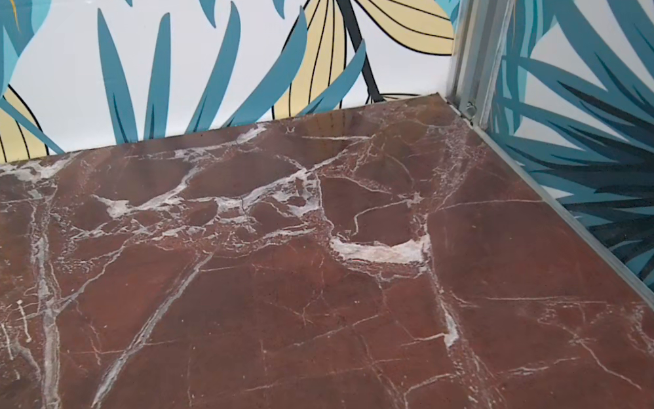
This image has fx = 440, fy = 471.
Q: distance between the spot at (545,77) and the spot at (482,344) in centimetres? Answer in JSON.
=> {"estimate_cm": 26.8}
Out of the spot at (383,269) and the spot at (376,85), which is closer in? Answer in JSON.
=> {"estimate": "spot at (383,269)"}
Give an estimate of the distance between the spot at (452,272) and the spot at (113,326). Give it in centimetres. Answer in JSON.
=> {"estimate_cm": 20.6}
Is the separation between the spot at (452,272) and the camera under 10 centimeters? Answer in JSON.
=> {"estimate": false}
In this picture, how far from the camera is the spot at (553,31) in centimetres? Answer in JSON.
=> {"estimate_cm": 40.0}
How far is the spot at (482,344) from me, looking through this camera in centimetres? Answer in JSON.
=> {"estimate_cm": 23.4}
